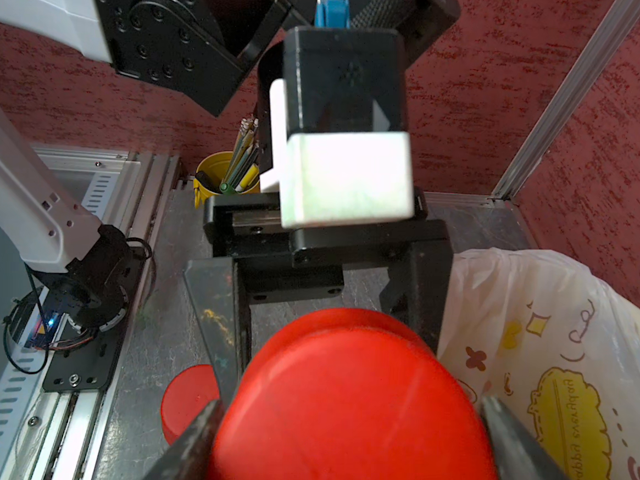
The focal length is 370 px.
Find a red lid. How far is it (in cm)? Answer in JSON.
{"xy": [351, 459], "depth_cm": 7.4}
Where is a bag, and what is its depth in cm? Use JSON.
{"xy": [541, 344], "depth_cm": 33.4}
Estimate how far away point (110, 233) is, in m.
0.432
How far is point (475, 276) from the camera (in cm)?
30.2
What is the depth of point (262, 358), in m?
0.093
